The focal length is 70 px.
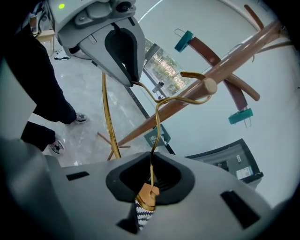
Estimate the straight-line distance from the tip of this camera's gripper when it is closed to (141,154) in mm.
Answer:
15

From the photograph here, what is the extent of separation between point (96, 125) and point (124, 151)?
43.5 centimetres

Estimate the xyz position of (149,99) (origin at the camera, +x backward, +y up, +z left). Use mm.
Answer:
(-1065, 288, 37)

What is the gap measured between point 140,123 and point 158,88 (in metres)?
0.613

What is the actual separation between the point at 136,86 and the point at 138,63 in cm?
113.4

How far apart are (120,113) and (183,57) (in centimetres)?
122.2

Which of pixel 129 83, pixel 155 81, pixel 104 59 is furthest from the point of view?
pixel 155 81

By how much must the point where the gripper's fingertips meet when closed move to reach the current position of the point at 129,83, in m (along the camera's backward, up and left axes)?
(-0.005, 0.112, 0.031)

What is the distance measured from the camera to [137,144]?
92.0 cm

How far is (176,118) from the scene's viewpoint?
3.073ft

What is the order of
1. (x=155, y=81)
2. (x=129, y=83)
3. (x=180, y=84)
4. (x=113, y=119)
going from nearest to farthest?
(x=129, y=83) < (x=113, y=119) < (x=180, y=84) < (x=155, y=81)

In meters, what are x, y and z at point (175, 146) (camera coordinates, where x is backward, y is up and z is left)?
(-1.099, -0.470, -0.389)

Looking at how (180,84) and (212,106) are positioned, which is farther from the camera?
(180,84)

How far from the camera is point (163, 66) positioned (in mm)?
1083

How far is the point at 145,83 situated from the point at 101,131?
36.57 inches

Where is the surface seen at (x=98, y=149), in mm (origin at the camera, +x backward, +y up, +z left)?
(-578, -318, 545)

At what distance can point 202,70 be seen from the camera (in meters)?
0.733

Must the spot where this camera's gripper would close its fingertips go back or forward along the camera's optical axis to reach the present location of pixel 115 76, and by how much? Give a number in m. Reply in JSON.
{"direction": "back", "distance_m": 0.018}

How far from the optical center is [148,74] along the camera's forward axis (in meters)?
1.205

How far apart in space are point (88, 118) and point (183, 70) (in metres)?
1.378

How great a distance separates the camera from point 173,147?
113.2 cm

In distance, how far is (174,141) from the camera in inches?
42.28

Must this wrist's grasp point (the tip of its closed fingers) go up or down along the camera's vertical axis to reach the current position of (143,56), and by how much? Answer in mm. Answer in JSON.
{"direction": "up", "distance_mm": 159}

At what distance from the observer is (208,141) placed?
31.04 inches

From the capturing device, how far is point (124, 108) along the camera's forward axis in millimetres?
1034

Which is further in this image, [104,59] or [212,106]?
[212,106]

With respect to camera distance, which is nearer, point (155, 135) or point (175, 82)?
point (155, 135)
